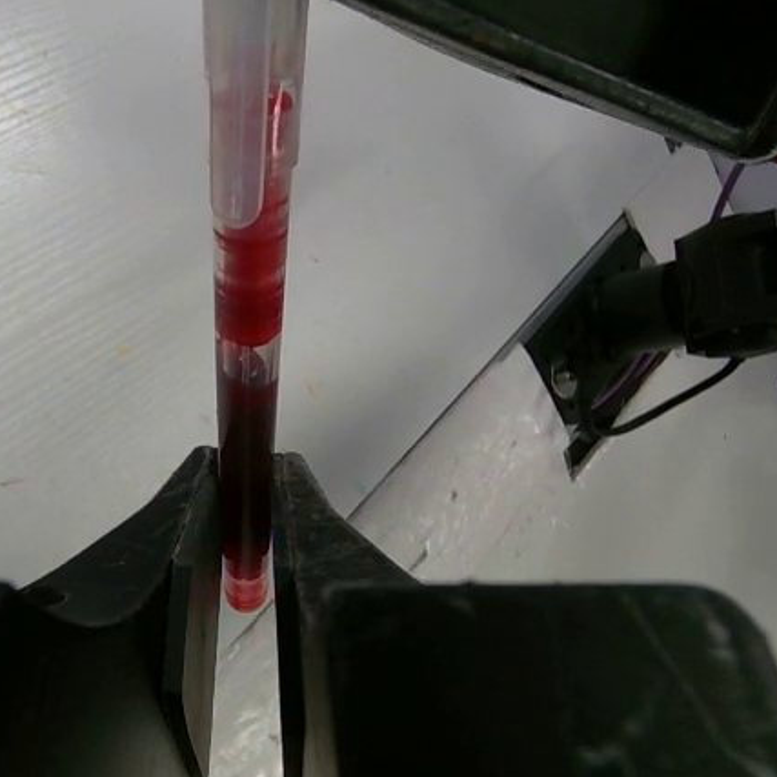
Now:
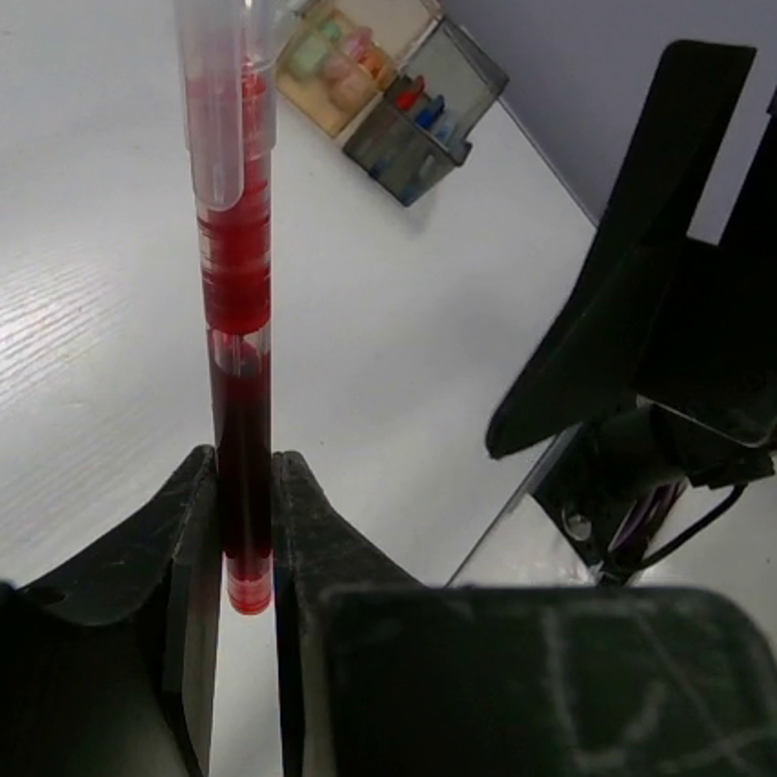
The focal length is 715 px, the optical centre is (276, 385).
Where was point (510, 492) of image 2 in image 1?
[502, 341]
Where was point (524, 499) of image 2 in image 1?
[516, 349]
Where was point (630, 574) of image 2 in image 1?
[602, 437]
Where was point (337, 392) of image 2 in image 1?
[340, 203]
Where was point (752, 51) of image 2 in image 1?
moved
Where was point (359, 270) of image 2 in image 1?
[379, 62]
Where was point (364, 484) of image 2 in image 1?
[357, 313]
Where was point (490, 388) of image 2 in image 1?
[500, 224]
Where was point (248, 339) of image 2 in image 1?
moved
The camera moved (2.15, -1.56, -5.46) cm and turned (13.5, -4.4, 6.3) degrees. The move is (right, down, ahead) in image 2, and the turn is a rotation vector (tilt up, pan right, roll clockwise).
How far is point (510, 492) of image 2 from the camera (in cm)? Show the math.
Same point in image 1: (502, 341)
Lens distortion: small
Without the rotation = (502, 341) rotated by (-13.5, 4.4, -6.3) degrees = (570, 483)
Shift in x = 570 − 510 = 60 px
Pixels from centre = 570 − 276 = 294 px
Depth = (focal length × move right − pixels from centre × move ahead) / shift = (715 × 2.15 − 294 × (-5.46)) / 60 = (1537.25 − (-1605.24)) / 60 = 3142.49 / 60 = 52.4 cm
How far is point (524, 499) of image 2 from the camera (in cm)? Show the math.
Same point in image 1: (516, 349)
Lens distortion: small
Without the rotation = (516, 349) rotated by (-13.5, 4.4, -6.3) degrees = (586, 490)
Shift in x = 586 − 524 = 62 px
Pixels from centre = 586 − 276 = 310 px
Depth = (focal length × move right − pixels from centre × move ahead) / shift = (715 × 2.15 − 310 × (-5.46)) / 62 = (1537.25 − (-1692.6)) / 62 = 3229.85 / 62 = 52.1 cm
